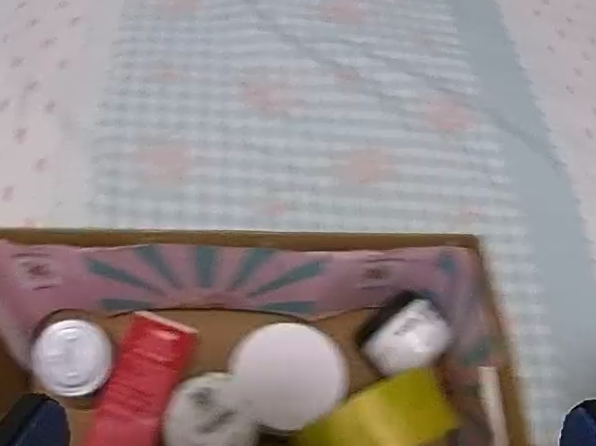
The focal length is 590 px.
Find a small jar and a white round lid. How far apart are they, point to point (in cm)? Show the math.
Small jar: at (407, 334), depth ≈ 35.7 cm
White round lid: at (288, 367), depth ≈ 33.1 cm
Offset across the image ≈ 7.4 cm
Depth offset = 35.7 - 33.1 = 2.6 cm
Total distance = sqrt(offset across the image^2 + depth offset^2) = sqrt(7.4^2 + 2.6^2) = 7.8 cm
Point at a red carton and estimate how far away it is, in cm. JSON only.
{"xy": [141, 396], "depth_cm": 32.7}
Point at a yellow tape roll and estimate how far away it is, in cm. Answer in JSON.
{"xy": [378, 429], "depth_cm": 29.9}
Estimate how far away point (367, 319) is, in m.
0.387
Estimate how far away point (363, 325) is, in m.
0.388
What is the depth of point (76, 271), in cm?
32.6
